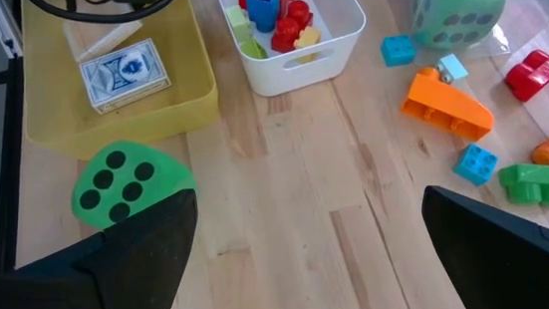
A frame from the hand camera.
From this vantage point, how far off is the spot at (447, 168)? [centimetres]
Approx. 35.3cm
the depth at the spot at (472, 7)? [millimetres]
Approx. 300mm
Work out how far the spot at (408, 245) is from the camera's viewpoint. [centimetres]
Approx. 32.4cm
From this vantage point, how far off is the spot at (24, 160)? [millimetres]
Approx. 375mm
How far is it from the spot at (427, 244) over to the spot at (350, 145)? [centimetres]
Approx. 13.2cm
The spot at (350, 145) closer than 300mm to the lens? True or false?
False
